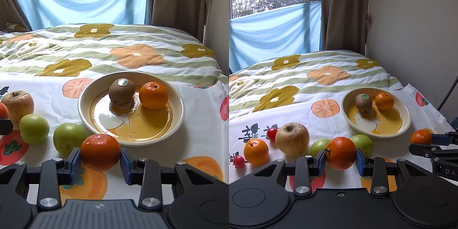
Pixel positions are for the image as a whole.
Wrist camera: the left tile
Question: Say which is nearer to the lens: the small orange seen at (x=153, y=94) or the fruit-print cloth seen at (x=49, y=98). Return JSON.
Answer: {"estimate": "small orange"}

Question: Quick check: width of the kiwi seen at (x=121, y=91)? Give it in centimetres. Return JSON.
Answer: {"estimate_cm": 4.8}

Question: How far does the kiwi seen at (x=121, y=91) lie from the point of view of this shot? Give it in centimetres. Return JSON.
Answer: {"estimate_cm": 32.8}

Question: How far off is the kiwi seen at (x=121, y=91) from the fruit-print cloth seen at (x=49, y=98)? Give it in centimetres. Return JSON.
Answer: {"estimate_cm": 16.6}

